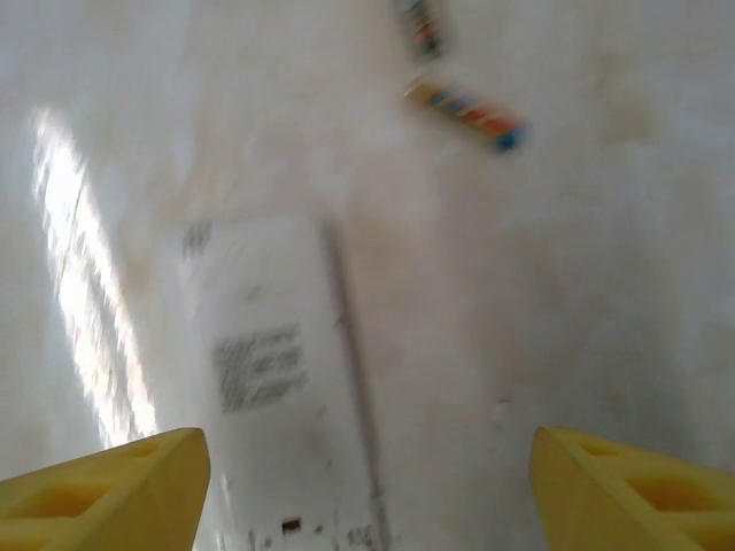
the depth at the surface at (548,522)? Answer in a sentence.
=> The range from the camera to the surface at (548,522) is 8.7 cm.
How far is the white remote at (281,379) to the surface at (436,105)? Reply in plain English.
=> Straight-line distance, the white remote at (281,379) to the surface at (436,105): 11.0 cm.
what's the real distance the surface at (699,364) to the surface at (548,522)
Answer in a sentence.
=> A straight line from the surface at (699,364) to the surface at (548,522) would be 13.6 cm long.
distance from camera to the white remote at (281,379)? Answer in a sentence.
=> The estimated depth of the white remote at (281,379) from the camera is 13.6 cm.
